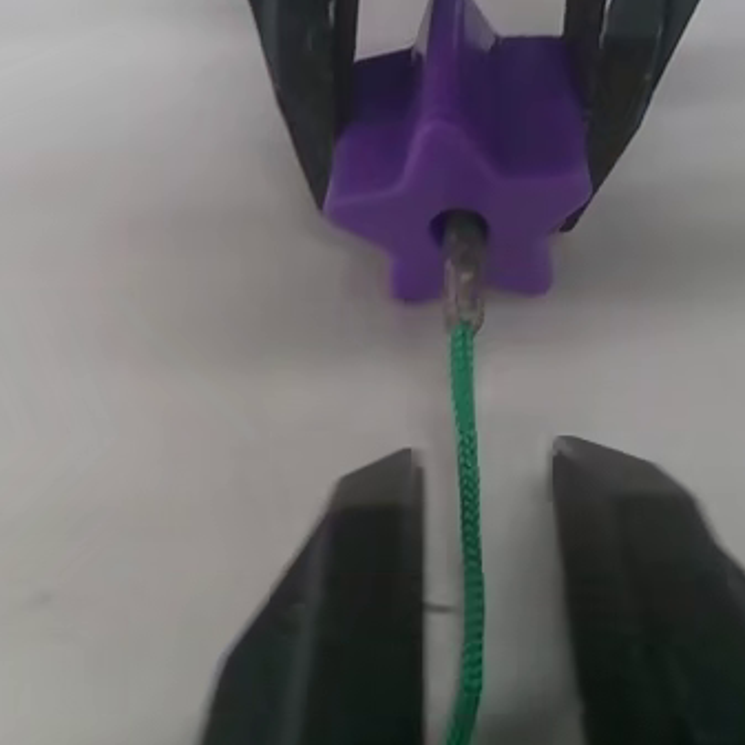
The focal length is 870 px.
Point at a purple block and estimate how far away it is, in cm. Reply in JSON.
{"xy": [467, 124], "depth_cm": 10.2}
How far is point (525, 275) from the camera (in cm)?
11.9
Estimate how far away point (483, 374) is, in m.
0.12
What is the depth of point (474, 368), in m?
0.12
